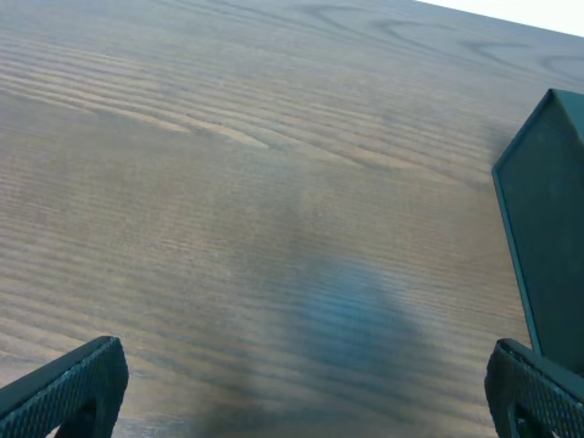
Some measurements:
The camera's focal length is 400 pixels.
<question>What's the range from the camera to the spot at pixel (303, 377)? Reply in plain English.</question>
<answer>The distance from the camera to the spot at pixel (303, 377) is 20.6 centimetres.</answer>
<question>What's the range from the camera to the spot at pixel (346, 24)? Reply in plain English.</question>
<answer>The distance from the camera to the spot at pixel (346, 24) is 45.6 centimetres.</answer>
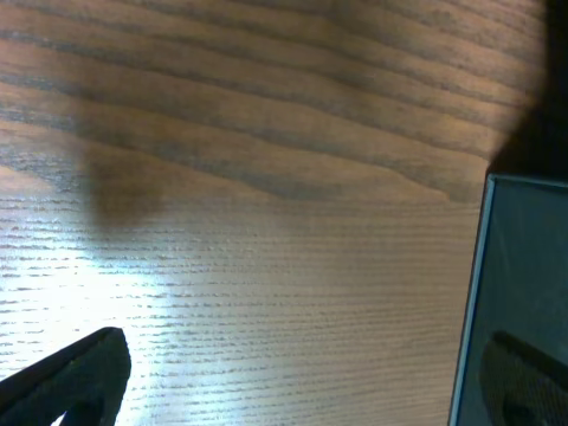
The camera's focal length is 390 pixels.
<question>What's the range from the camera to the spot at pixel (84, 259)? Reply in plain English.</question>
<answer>The distance from the camera to the spot at pixel (84, 259) is 14.0 centimetres.</answer>
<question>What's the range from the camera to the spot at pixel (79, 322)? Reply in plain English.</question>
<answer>The distance from the camera to the spot at pixel (79, 322) is 14.4 centimetres.</answer>
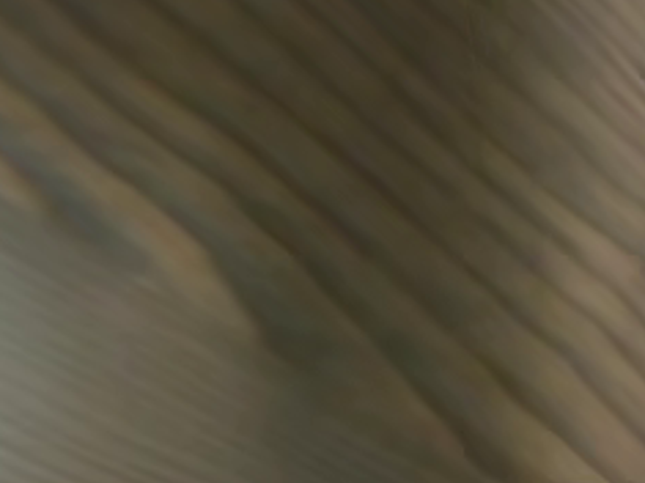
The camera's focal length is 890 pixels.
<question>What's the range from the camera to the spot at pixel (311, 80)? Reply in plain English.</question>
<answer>The distance from the camera to the spot at pixel (311, 80) is 20.3 centimetres.</answer>
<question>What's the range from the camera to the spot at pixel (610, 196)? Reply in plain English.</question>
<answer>The distance from the camera to the spot at pixel (610, 196) is 25.4 centimetres.</answer>
